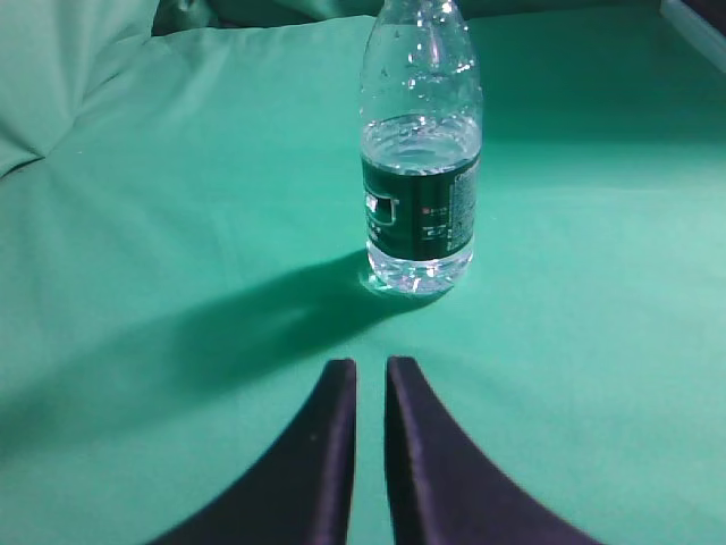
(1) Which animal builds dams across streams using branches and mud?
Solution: The beaver
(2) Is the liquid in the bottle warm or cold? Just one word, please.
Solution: Unknown
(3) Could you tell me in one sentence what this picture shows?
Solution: A clear plastic bottle with a dark green label stands on a green surface, with two dark gripper fingers in the foreground.
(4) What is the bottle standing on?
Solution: A green surface
(5) what is distance between the spot at pixel 96,227 and the spot at pixel 114,290
Report lengths in cm. Just the number.
Solution: 7.3
